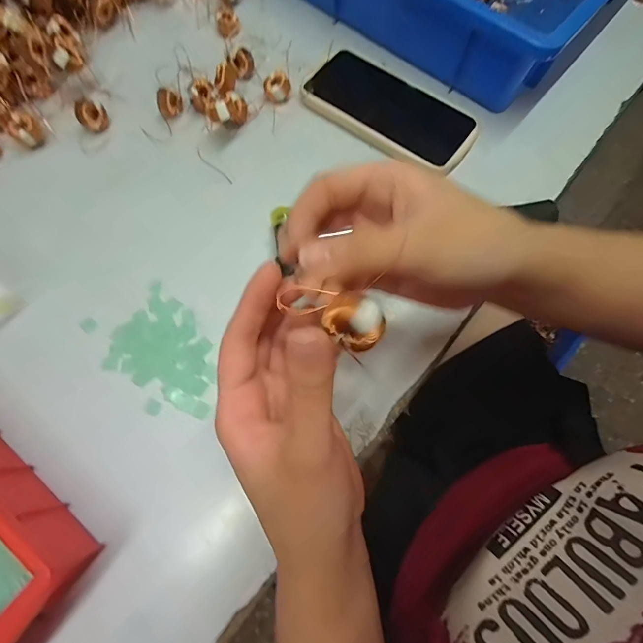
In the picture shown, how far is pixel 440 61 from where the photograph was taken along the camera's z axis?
0.354m

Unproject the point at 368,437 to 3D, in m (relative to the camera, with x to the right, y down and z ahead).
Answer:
(0.033, 0.082, 0.254)

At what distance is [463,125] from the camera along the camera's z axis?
343 millimetres

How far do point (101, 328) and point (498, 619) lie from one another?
314 millimetres

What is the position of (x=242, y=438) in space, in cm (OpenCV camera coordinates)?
(-3.6, 5.3, 16.3)

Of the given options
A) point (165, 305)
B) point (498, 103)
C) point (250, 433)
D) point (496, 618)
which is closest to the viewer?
point (250, 433)

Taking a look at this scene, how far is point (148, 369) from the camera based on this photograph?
263 millimetres

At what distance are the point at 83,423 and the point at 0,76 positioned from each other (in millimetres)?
295

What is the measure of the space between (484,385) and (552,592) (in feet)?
0.734

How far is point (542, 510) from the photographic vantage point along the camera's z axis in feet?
0.736

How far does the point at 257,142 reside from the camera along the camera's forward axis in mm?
345

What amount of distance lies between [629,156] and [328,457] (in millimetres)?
1143

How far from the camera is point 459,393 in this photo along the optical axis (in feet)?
1.320

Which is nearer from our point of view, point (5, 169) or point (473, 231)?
point (473, 231)

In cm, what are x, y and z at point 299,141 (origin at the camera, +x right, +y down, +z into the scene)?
(-2.1, -17.3, 34.7)

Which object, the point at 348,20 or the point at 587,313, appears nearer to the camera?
the point at 587,313

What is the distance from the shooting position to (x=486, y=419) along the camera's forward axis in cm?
39.0

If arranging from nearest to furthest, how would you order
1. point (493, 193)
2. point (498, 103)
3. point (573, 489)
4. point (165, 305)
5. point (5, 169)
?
1. point (573, 489)
2. point (165, 305)
3. point (5, 169)
4. point (498, 103)
5. point (493, 193)

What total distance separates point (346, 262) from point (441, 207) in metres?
0.053

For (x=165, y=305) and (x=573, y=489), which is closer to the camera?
(x=573, y=489)

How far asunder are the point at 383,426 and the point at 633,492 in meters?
0.141

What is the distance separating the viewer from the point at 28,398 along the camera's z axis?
0.256 meters

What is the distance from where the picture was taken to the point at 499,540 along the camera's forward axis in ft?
0.736
